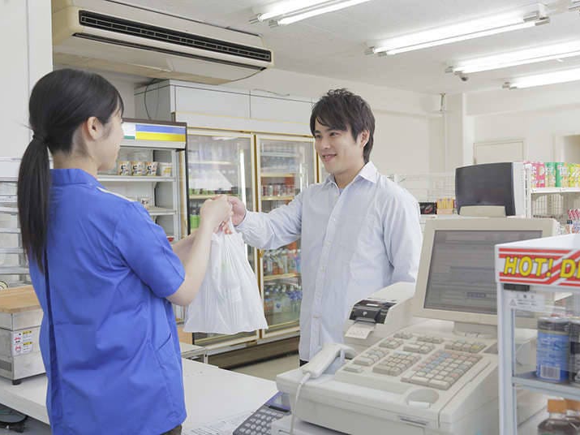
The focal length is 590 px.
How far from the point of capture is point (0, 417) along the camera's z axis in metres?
2.38

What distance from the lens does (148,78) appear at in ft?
18.7

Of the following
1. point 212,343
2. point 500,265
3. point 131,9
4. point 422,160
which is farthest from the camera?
point 422,160

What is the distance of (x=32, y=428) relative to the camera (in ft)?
7.54

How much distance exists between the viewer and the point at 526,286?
994 millimetres

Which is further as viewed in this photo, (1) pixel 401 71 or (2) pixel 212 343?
(1) pixel 401 71

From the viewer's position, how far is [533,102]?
852 cm

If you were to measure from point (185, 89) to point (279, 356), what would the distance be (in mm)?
2861

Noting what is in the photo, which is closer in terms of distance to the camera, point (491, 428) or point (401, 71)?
point (491, 428)

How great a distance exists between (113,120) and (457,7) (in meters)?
4.16

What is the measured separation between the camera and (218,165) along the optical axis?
585 centimetres

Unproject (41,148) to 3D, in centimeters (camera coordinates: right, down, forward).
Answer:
(-56, -16, 134)

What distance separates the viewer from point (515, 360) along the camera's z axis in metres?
1.03

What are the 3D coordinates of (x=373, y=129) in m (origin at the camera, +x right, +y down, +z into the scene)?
(0.31, -0.33, 2.21)

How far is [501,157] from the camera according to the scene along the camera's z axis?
354 inches

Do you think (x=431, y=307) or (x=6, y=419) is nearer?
(x=431, y=307)

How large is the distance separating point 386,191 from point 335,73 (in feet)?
18.2

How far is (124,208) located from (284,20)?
12.4ft

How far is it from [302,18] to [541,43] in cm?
296

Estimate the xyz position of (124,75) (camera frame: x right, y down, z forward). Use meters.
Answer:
(-1.58, -1.35, 5.62)

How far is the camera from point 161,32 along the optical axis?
14.8ft

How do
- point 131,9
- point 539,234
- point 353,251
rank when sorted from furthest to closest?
1. point 131,9
2. point 353,251
3. point 539,234

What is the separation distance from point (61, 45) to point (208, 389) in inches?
119
